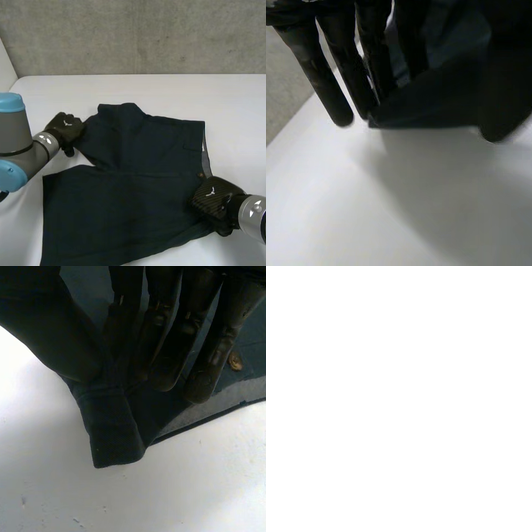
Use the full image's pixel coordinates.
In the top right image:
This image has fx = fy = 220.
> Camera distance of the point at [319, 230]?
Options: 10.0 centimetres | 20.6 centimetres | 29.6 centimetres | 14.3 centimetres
20.6 centimetres
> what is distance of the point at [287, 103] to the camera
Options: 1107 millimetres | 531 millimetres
531 millimetres
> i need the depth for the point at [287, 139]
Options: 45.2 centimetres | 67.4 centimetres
45.2 centimetres
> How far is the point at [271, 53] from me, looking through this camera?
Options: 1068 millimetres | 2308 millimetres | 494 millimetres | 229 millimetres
494 millimetres
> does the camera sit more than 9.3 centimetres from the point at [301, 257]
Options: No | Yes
Yes
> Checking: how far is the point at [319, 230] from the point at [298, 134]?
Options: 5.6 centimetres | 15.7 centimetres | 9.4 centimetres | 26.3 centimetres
26.3 centimetres
